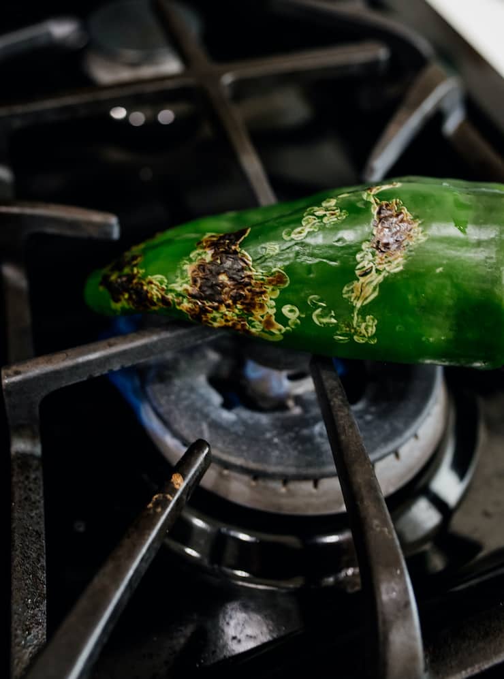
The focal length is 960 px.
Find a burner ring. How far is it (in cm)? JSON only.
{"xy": [328, 534], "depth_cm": 29.3}
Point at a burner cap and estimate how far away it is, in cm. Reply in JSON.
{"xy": [293, 429], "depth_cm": 30.5}
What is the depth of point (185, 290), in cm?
29.2
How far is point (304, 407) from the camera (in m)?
0.315
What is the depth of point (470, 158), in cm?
38.7
